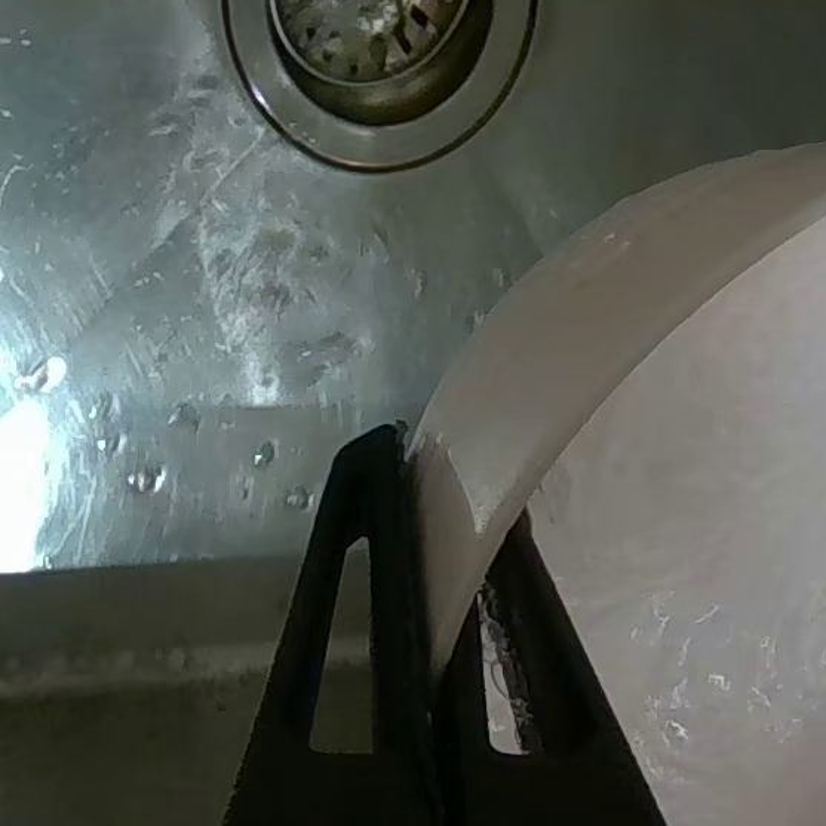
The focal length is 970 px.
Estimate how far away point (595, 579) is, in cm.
16.1
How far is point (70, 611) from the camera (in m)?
0.401
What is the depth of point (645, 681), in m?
0.164
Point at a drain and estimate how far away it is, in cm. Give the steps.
Pixel: (377, 43)
Edge pixels: (238, 65), (518, 65)
Apparent size = 518 - 238 = 280 px
Physical size ≈ 10.8 cm
Depth = focal length * physical size / apparent size = 970 * 10.8 / 280 = 37.4 cm
